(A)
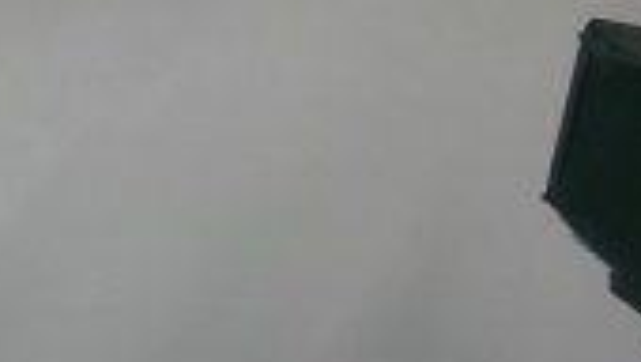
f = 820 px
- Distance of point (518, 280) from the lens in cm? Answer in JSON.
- {"estimate_cm": 17.1}
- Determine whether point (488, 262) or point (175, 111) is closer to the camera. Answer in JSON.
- {"estimate": "point (488, 262)"}
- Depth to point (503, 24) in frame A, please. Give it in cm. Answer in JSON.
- {"estimate_cm": 21.7}
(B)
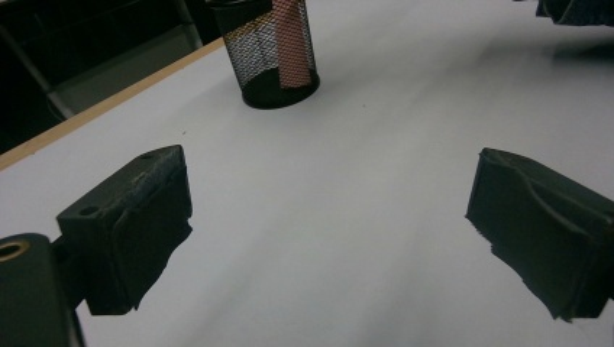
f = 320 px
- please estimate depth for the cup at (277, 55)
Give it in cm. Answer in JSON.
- {"estimate_cm": 28.5}
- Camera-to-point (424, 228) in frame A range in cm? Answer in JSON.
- {"estimate_cm": 17.8}
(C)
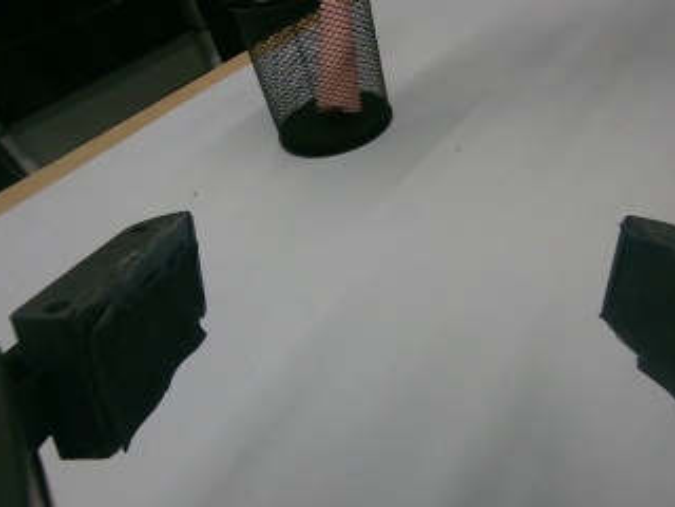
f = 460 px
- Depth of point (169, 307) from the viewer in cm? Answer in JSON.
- {"estimate_cm": 8.9}
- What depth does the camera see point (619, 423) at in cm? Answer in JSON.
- {"estimate_cm": 13.8}
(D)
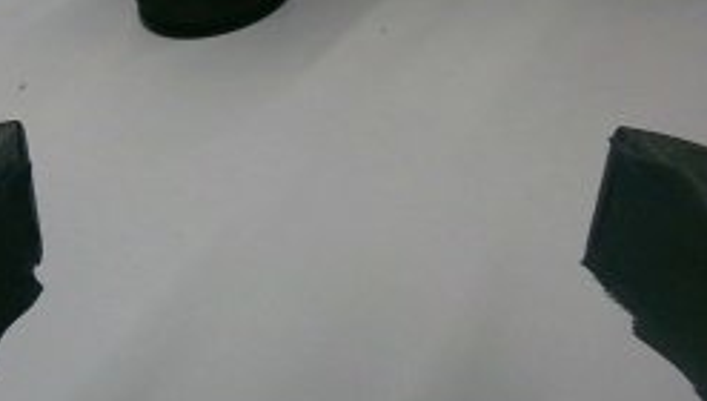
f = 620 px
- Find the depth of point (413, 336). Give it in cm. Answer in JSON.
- {"estimate_cm": 17.0}
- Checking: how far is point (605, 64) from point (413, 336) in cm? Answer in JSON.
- {"estimate_cm": 14.1}
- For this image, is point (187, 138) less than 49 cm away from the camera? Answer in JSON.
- {"estimate": true}
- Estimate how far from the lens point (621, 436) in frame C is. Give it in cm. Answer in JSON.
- {"estimate_cm": 13.5}
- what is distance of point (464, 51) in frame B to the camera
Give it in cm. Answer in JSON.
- {"estimate_cm": 33.0}
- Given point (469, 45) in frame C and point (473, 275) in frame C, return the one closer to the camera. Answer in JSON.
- {"estimate": "point (473, 275) in frame C"}
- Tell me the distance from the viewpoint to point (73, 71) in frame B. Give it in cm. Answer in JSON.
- {"estimate_cm": 141.8}
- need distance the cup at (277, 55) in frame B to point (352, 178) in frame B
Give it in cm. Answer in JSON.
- {"estimate_cm": 14.2}
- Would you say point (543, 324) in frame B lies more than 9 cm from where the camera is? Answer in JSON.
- {"estimate": true}
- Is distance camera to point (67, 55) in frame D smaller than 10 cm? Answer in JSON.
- {"estimate": false}
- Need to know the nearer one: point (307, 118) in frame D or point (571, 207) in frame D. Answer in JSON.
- {"estimate": "point (571, 207) in frame D"}
